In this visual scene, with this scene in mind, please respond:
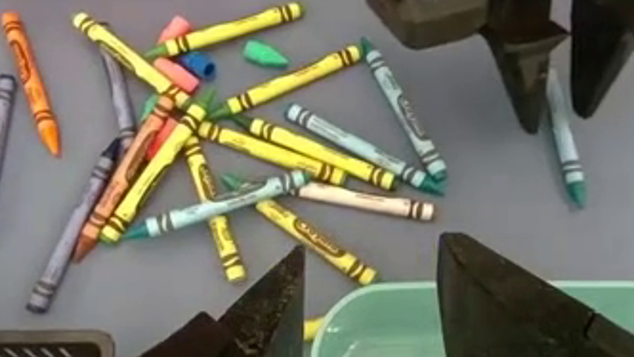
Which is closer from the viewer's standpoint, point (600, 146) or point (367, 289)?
point (367, 289)

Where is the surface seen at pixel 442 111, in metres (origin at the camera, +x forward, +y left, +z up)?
(0.333, -0.067, 0.036)

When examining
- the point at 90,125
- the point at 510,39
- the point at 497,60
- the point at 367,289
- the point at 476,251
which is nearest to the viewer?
the point at 476,251

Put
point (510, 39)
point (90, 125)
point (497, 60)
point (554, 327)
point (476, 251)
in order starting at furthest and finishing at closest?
point (90, 125) > point (497, 60) > point (510, 39) > point (476, 251) > point (554, 327)

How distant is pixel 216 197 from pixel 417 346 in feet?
0.378

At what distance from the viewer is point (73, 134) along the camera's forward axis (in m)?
0.316

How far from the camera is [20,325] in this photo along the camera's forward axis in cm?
28.0

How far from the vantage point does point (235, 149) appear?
12.46 inches

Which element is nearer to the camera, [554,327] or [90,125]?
[554,327]

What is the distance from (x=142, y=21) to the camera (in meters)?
0.342

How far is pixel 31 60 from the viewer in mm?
323

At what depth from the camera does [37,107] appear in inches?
12.28

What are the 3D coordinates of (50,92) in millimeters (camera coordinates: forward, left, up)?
(324, 142, 46)

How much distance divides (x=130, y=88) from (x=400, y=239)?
0.161 m

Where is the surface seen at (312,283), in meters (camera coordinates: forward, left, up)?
(0.295, 0.003, -0.049)

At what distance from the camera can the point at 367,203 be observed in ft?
0.999

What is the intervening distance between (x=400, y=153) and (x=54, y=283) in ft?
0.590

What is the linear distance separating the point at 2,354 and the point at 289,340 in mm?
199

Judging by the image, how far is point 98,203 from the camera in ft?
0.976

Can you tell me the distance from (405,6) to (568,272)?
15.7 cm

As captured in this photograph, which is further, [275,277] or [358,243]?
[358,243]

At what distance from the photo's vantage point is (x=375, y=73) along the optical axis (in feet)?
1.099

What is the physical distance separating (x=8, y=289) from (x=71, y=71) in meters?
0.118
